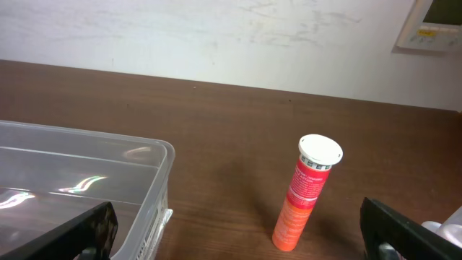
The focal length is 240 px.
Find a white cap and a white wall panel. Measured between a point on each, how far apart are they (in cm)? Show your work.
White cap: pixel (320, 149), depth ≈ 18.6 cm
White wall panel: pixel (433, 21), depth ≈ 50.2 cm
Offset across the image ≈ 44.5 cm
Depth offset = 50.2 − 18.6 = 31.6 cm
Distance = √(offset across the image² + depth offset²) = √(44.5² + 31.6²) = 54.6 cm
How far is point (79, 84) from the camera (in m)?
0.552
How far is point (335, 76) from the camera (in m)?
0.594
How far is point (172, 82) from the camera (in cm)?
60.5
